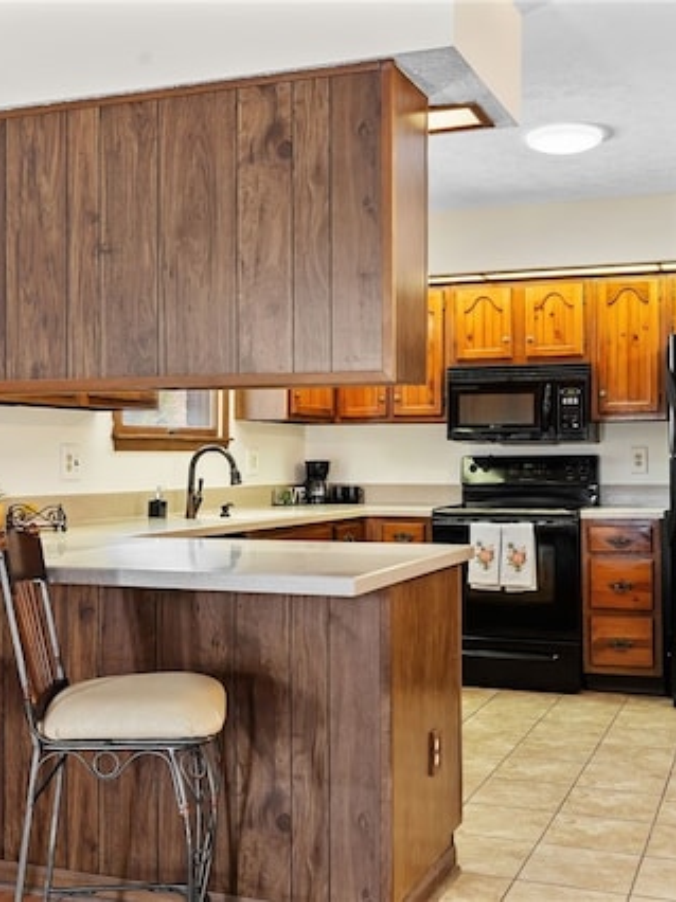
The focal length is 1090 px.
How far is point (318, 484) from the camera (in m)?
6.213
